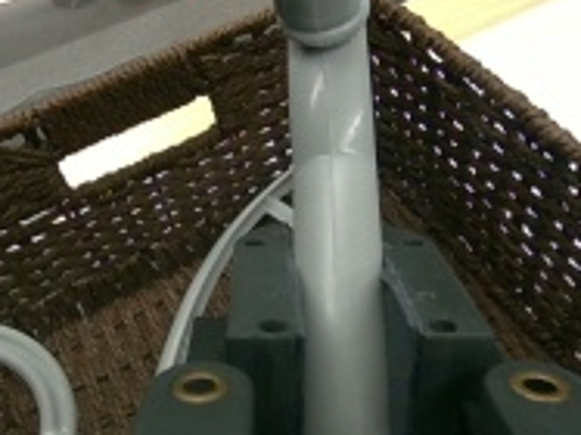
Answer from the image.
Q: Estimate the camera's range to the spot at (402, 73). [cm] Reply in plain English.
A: The distance from the camera to the spot at (402, 73) is 32.8 cm.
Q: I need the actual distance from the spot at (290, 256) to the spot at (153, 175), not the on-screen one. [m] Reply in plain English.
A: Going straight from the spot at (290, 256) to the spot at (153, 175) covers 0.244 m.
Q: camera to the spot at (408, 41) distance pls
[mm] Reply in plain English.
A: The spot at (408, 41) is at a depth of 310 mm.
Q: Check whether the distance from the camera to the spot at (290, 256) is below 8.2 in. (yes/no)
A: yes
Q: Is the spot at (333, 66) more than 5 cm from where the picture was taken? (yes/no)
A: yes
